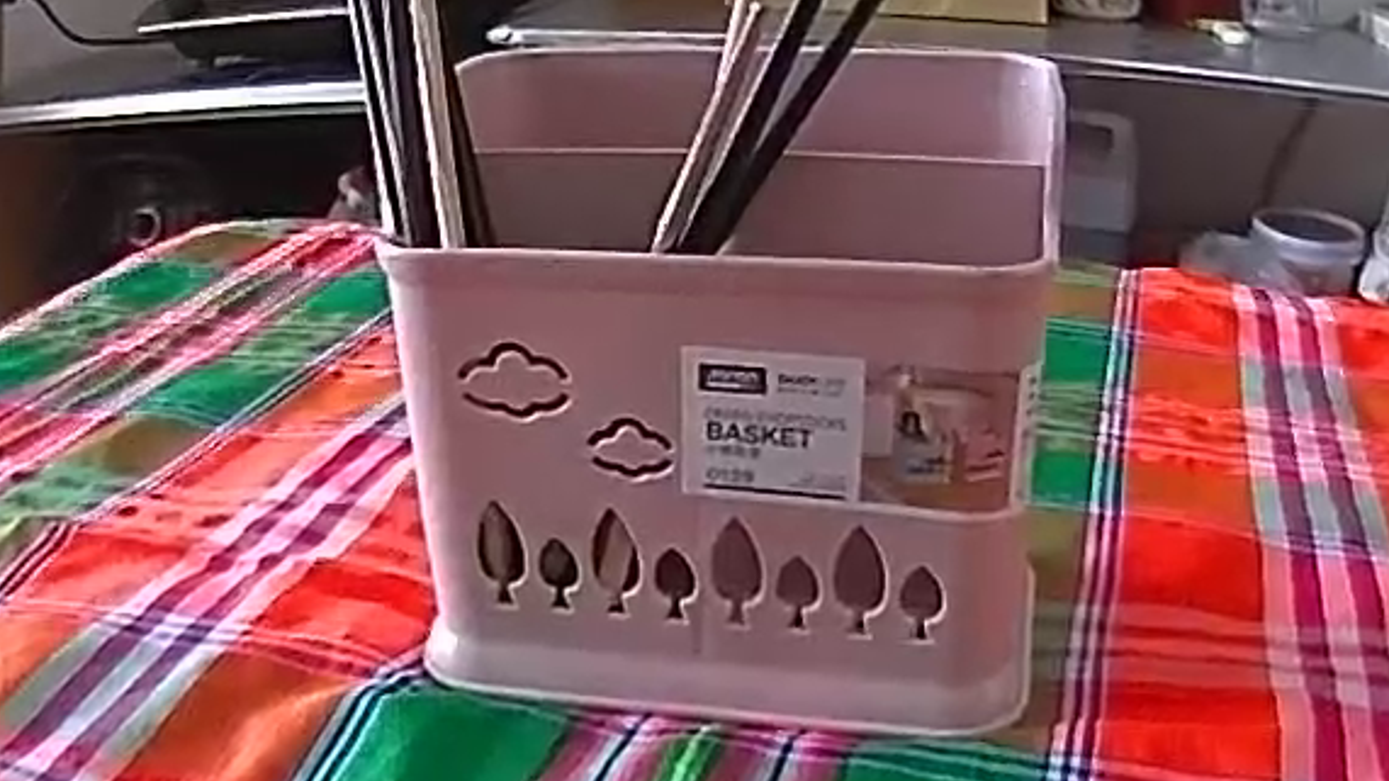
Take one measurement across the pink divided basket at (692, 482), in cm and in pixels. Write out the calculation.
Real span ≈ 13.7 cm
Edge pixels: (402, 367), (1033, 395)
Span in the image = √((1033 - 402)² + (395 - 367)²) = 632 px
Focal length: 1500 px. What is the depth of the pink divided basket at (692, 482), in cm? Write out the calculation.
Depth = focal length × real span / span in the image = 1500 × 13.7 / 632 = 32.5 cm
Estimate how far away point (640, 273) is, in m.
0.30
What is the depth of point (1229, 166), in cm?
149.1
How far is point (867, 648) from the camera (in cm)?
33.4
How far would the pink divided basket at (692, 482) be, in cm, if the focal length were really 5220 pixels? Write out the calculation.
Depth = focal length × real span / span in the image = 5220 × 13.7 / 632 = 113.2 cm
